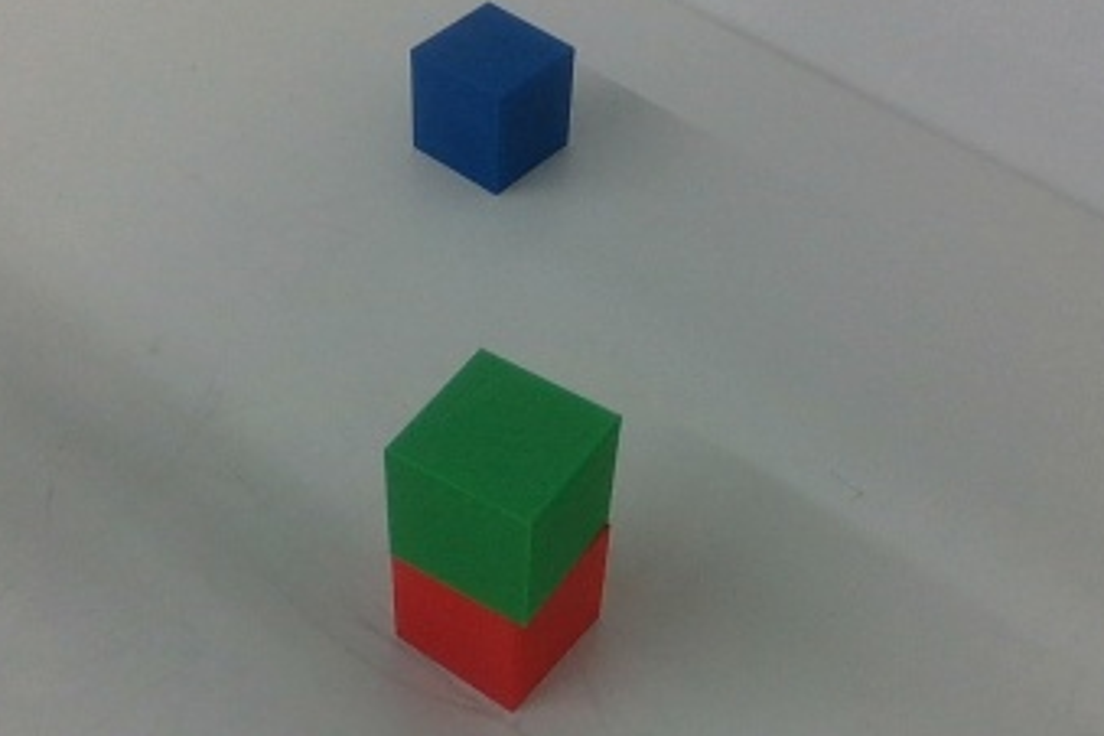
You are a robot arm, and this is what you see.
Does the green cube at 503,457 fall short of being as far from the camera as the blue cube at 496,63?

Yes.

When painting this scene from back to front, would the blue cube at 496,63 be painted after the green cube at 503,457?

No.

